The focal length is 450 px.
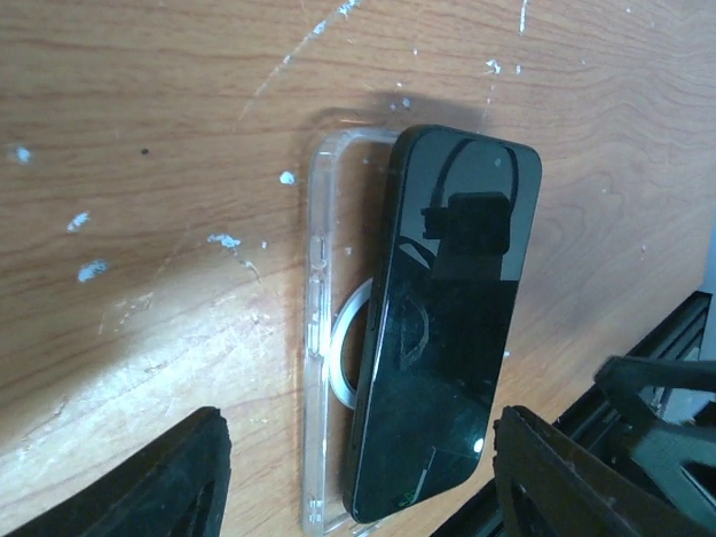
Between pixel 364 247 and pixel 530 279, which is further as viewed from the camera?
pixel 530 279

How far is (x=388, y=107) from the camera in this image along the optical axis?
152 mm

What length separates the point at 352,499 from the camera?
0.162 meters

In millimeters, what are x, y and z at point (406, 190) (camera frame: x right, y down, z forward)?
(15, -24, 138)

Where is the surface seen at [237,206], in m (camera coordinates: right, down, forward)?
(-0.033, -0.017, 0.123)

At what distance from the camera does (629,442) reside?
15.7 cm

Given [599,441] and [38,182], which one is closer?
[38,182]

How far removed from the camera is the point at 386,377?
0.504 ft

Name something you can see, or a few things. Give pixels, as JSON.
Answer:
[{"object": "clear case", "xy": [340, 246]}]

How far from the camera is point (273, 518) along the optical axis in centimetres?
15.3

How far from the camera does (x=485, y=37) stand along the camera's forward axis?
178 mm

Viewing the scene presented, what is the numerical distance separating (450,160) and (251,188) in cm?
6.5

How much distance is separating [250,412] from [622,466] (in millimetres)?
334

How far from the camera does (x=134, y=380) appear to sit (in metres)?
0.113

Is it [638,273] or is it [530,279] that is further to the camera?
[638,273]

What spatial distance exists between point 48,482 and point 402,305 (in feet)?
0.348

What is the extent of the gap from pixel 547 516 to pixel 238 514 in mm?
108

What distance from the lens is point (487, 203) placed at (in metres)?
0.163
